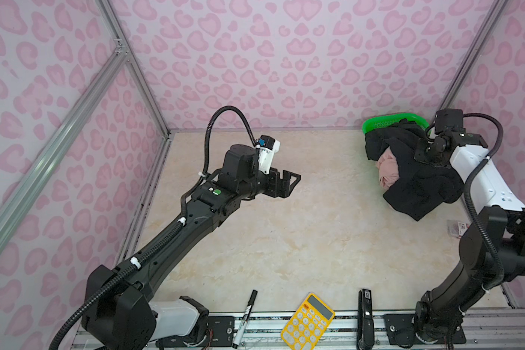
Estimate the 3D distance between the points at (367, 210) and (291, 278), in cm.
35.1
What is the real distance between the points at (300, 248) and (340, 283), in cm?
15.8
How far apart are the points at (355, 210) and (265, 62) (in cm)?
62.2
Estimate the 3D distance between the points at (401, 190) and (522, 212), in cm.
42.9
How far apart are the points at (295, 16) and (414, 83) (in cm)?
53.3
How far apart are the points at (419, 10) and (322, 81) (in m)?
0.386
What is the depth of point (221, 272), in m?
0.855
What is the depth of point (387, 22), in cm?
92.4
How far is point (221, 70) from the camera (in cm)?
104.7
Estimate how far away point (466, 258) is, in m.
0.514
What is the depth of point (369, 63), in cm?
103.0
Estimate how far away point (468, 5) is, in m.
0.874
